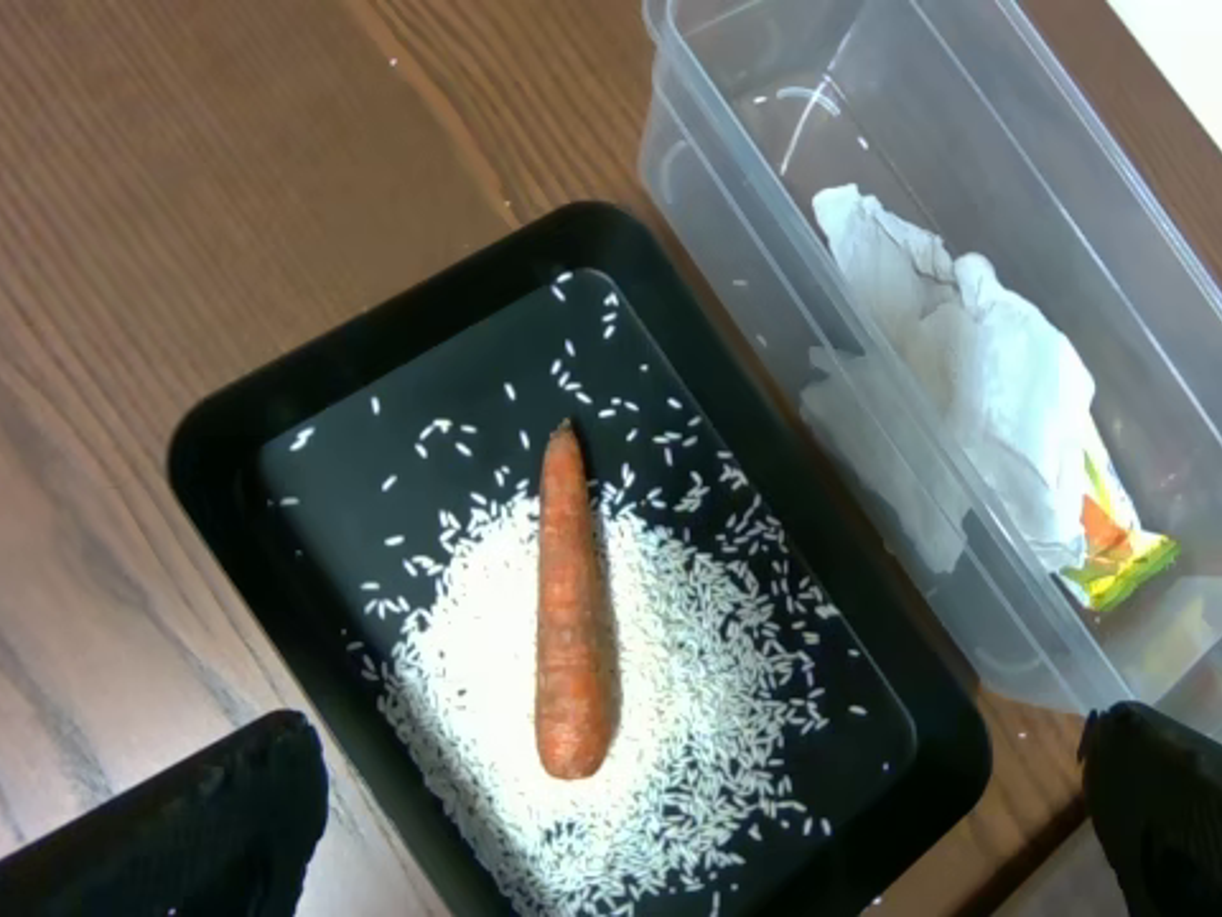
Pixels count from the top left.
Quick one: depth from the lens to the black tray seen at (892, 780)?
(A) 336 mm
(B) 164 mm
A
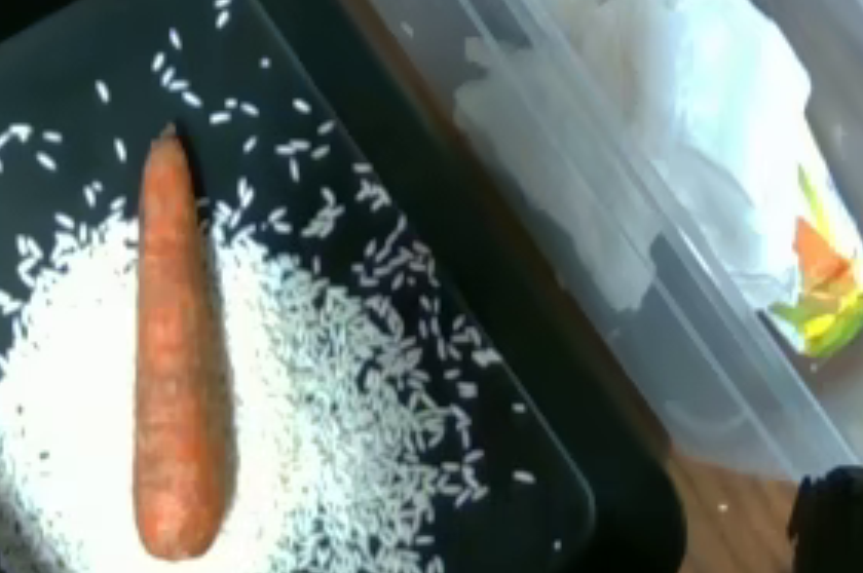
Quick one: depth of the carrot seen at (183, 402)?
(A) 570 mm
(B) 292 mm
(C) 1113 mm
B
